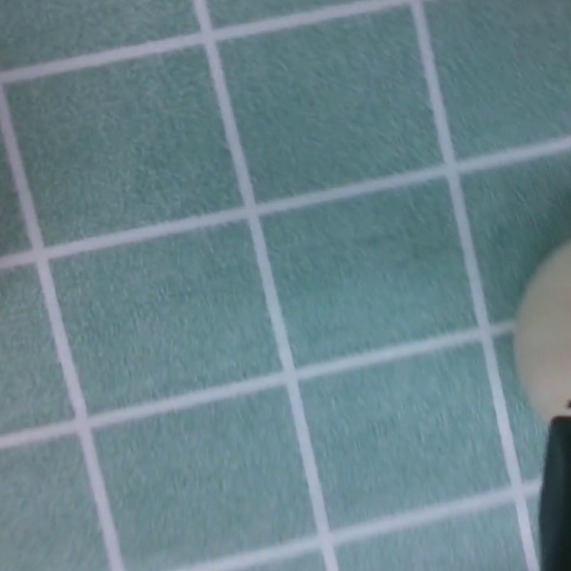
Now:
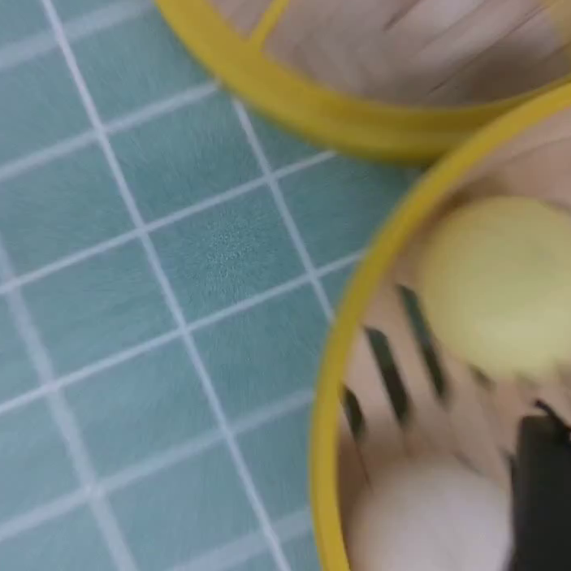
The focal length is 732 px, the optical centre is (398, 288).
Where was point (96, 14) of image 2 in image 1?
out of view
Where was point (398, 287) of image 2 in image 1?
out of view
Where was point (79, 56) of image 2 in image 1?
out of view
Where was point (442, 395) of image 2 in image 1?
out of view
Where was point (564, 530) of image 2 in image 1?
on the gripper
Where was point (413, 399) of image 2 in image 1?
out of view
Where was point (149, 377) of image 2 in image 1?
out of view
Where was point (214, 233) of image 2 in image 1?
out of view
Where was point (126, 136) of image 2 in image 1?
out of view
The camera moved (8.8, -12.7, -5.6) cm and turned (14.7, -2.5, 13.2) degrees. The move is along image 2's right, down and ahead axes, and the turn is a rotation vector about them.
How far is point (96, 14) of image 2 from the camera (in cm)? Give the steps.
In image 1: out of view, so can't triangulate
Depth by eye ≈ 26.8 cm
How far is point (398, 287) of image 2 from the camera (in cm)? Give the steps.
In image 1: out of view, so can't triangulate
Depth by eye ≈ 22.0 cm
